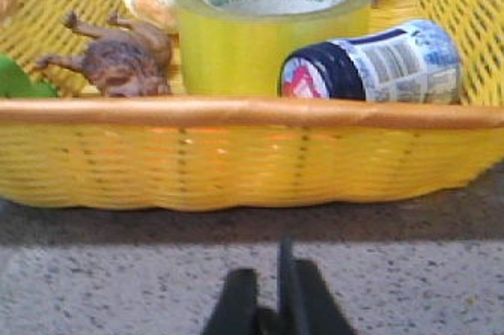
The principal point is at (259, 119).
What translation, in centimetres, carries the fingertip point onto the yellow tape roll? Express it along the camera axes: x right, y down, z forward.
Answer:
(-1.2, -8.0, 25.7)
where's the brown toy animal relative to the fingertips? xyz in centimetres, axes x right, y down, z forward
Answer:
(-7.4, -6.3, 27.4)
